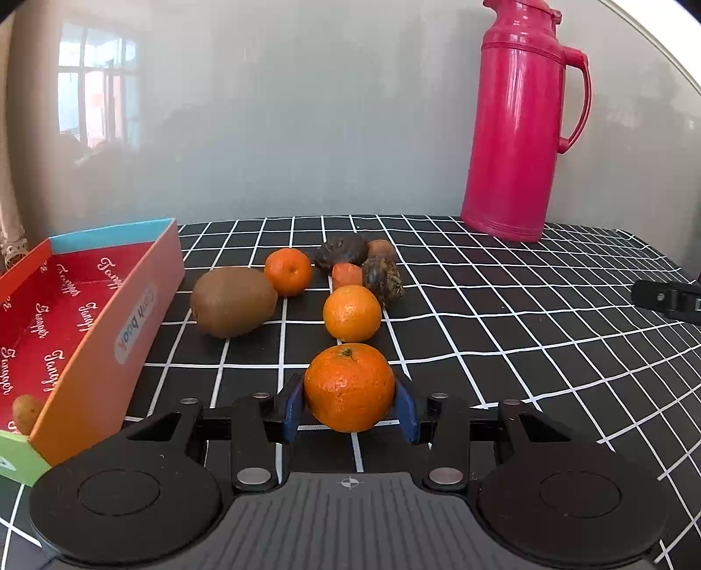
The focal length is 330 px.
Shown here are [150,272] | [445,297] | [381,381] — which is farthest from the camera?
[445,297]

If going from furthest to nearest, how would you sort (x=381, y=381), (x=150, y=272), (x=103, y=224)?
1. (x=103, y=224)
2. (x=150, y=272)
3. (x=381, y=381)

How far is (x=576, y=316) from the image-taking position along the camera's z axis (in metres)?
0.26

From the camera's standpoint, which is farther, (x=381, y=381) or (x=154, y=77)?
(x=154, y=77)

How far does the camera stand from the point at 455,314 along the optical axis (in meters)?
0.25

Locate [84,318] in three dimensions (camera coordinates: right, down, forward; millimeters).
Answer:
(-229, 14, 213)

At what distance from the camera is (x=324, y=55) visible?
0.35m

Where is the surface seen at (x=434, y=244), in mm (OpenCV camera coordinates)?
(99, -68, 376)

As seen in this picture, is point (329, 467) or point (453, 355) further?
point (453, 355)

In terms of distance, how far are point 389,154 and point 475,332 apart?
31.7 cm

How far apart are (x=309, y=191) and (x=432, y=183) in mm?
188

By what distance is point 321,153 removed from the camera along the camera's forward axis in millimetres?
429

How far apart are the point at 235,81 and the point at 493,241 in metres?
0.41

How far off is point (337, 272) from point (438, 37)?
0.40 meters

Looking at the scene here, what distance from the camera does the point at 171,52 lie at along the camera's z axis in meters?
0.30

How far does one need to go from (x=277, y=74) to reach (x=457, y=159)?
0.29 m

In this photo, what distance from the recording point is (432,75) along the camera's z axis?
383 mm

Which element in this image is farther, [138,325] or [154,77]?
[154,77]

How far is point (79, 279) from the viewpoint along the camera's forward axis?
0.848 feet

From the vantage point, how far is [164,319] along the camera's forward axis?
0.23 meters

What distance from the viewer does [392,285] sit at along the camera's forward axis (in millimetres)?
240

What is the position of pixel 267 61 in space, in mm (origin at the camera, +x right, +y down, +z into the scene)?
(-113, -326, 346)

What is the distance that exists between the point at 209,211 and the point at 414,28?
1.347ft
